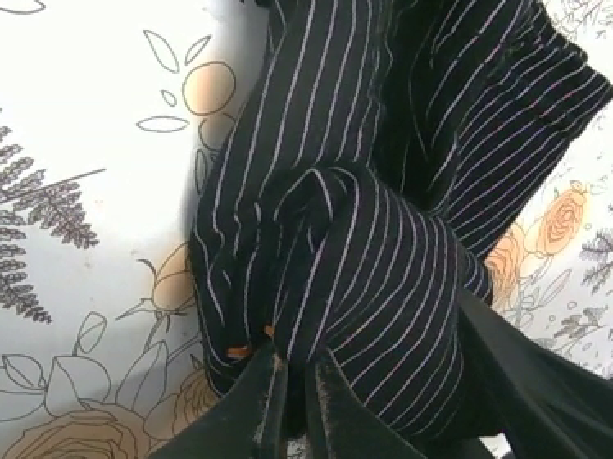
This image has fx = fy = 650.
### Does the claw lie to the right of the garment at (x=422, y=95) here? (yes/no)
no

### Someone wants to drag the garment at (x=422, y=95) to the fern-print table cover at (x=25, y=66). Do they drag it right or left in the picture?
left

